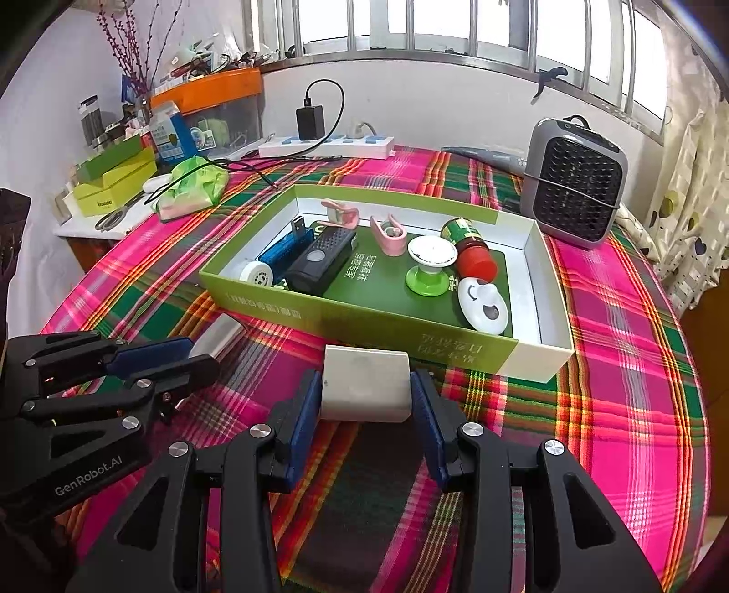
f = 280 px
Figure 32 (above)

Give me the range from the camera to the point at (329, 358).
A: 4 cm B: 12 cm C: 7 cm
B: 12 cm
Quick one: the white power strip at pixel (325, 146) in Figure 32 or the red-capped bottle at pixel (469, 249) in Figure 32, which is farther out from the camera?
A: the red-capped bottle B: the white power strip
B: the white power strip
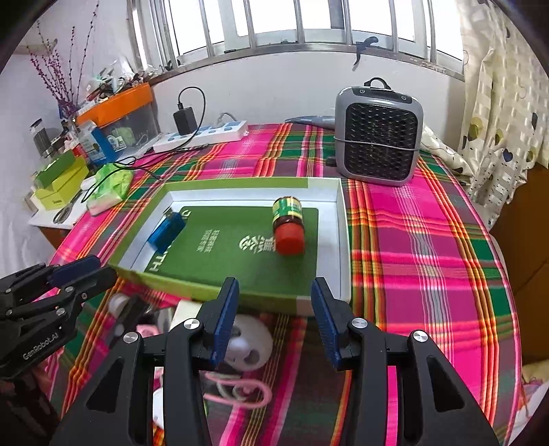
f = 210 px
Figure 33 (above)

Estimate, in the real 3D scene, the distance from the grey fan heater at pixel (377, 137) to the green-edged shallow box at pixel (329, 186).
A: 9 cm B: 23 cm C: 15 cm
A: 9 cm
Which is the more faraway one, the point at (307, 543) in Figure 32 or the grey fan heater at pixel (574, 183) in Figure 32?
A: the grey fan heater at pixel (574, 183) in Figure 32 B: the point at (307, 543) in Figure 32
A: the grey fan heater at pixel (574, 183) in Figure 32
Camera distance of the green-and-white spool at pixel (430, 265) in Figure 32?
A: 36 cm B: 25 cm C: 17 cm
C: 17 cm
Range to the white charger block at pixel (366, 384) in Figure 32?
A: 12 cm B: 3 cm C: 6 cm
A: 12 cm
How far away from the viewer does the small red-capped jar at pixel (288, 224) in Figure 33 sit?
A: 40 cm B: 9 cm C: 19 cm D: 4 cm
C: 19 cm
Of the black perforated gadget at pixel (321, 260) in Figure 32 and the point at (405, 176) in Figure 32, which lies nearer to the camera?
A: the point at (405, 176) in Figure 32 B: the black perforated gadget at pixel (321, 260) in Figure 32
B: the black perforated gadget at pixel (321, 260) in Figure 32
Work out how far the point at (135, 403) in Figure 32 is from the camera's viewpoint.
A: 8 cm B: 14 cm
A: 8 cm
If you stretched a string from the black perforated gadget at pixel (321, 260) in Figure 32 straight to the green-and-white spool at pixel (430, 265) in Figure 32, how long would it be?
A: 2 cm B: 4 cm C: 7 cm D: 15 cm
C: 7 cm
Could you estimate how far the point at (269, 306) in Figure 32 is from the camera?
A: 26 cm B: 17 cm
B: 17 cm
